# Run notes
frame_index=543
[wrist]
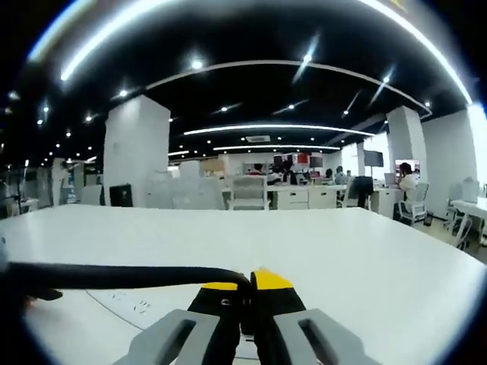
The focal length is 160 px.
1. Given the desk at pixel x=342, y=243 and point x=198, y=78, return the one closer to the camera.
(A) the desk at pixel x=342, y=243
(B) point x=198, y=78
A
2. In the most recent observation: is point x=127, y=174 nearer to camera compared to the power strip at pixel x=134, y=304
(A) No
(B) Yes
A
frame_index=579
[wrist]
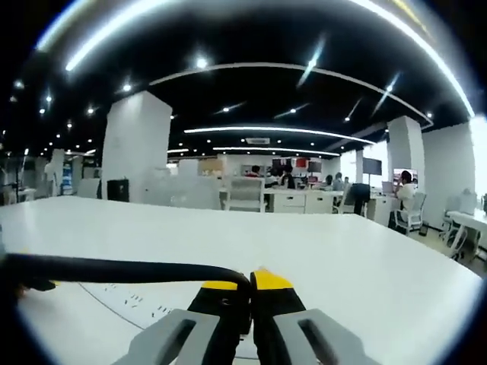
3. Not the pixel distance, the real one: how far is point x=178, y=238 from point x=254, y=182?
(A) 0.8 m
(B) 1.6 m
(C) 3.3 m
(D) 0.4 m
B
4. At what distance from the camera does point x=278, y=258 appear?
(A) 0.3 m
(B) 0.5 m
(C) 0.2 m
A
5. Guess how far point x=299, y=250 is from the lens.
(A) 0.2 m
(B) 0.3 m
B
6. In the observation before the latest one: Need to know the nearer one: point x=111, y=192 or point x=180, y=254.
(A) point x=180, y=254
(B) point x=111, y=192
A
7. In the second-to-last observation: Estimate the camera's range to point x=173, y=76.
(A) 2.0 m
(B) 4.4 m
A
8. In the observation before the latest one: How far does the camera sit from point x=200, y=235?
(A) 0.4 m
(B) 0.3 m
A
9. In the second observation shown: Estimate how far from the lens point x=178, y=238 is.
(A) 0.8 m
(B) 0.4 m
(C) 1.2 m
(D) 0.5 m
B
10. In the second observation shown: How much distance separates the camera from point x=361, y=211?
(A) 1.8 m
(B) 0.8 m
A
